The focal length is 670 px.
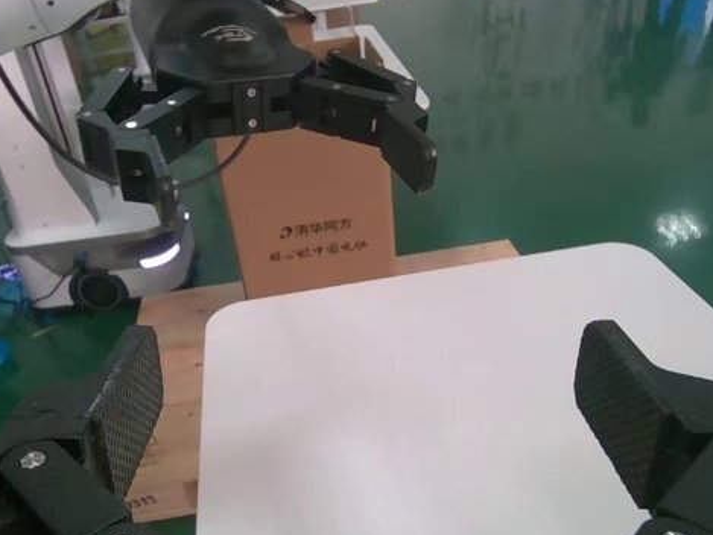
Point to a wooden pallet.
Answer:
(171, 376)

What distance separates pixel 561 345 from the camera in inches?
29.87

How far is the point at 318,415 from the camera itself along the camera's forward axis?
0.662 m

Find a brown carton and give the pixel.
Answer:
[316,224]

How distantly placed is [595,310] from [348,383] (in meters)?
0.329

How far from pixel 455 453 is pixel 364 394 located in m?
0.118

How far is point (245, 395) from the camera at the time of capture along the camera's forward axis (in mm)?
686

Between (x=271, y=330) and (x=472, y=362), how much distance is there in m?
0.237

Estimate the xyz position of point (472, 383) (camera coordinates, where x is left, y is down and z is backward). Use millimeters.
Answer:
(-122, 124, -701)

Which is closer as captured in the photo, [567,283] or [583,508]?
[583,508]

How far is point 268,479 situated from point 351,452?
0.083 meters

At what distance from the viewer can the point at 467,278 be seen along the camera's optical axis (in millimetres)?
879

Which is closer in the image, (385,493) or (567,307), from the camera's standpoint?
(385,493)

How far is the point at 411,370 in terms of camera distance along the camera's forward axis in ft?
2.355

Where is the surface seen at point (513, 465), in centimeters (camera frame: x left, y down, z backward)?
(-14.4, 18.3, -60.5)

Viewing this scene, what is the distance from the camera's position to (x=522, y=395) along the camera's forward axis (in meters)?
0.685

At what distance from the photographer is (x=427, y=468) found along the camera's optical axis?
1.972 feet

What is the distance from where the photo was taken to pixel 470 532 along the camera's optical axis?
543 millimetres
